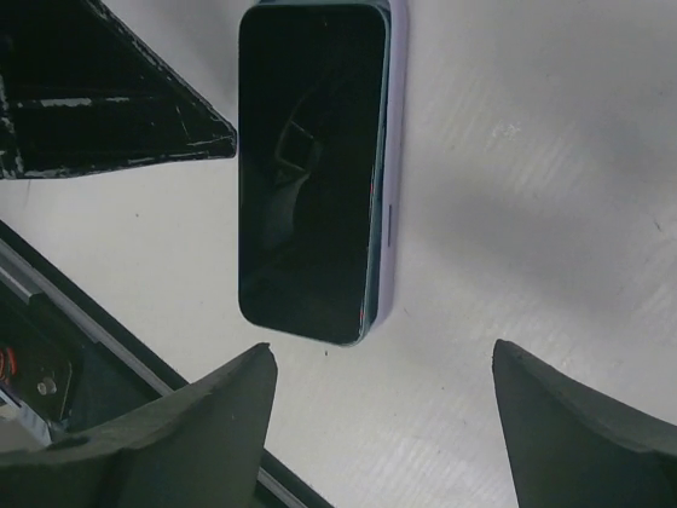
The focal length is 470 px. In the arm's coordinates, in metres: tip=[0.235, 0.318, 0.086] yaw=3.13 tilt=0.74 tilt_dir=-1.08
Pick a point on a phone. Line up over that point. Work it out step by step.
Phone: at (320, 63)
Going straight down, the gripper lands at: (451, 291)
Gap right in the picture ≈ -0.056 m
Gap up in the picture ≈ 0.099 m
Picture right, in the arm's axes = (cos(yaw), sin(yaw)) = (cos(3.13), sin(3.13)) = (-1.000, 0.012)
Picture up, in the arm's axes = (-sin(yaw), cos(yaw)) = (-0.012, -1.000)
Move = gap right × picture right + gap up × picture up = -0.056 × (-1.000, 0.012) + 0.099 × (-0.012, -1.000) = (0.055, -0.100) m
Target = tip + move = (0.235, 0.318) + (0.055, -0.100) = (0.290, 0.218) m
Length of the move = √(0.055² + (-0.100)²) = 0.114 m
Already lined up (within 0.02 m)? 0.114 ≥ 0.02, so no
